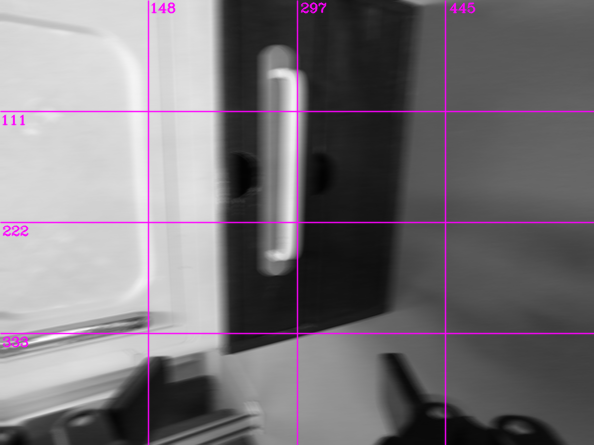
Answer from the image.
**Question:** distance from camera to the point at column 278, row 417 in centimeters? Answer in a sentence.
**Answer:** Seen from the camera, the point at column 278, row 417 lies at a depth of 82.2 cm.

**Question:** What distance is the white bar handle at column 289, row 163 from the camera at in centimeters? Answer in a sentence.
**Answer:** In this image, the depth of the white bar handle at column 289, row 163 is roughly 30.0 cm.

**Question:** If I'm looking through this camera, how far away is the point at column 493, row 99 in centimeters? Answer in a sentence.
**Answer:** The point at column 493, row 99 lies at roughly 29.7 cm from the camera.

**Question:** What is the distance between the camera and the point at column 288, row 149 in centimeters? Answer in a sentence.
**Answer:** The z-distance from the camera to the point at column 288, row 149 is 29.6 cm.

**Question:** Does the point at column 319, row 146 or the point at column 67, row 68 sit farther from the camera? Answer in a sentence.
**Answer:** Of the point at column 319, row 146 and the point at column 67, row 68, the one farther from the camera is the point at column 319, row 146.

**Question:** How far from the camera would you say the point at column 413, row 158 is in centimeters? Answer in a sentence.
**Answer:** The photo places the point at column 413, row 158 at a depth of 38.2 cm.

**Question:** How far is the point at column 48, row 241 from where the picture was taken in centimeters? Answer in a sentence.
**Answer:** The camera is separated from the point at column 48, row 241 by 26.0 cm.

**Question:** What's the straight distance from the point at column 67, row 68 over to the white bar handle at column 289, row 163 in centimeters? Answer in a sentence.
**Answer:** The white bar handle at column 289, row 163 lies at a distance from the point at column 67, row 68 of about 16.8 cm.

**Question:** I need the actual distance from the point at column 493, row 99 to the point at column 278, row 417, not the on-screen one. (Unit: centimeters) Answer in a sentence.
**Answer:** In the real scene, the point at column 493, row 99 and the point at column 278, row 417 are separated by 78.3 cm, point to point.

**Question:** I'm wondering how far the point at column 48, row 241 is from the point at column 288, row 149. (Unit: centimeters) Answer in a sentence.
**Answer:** The distance from the point at column 288, row 149 to the point at column 48, row 241 is 19.2 cm.

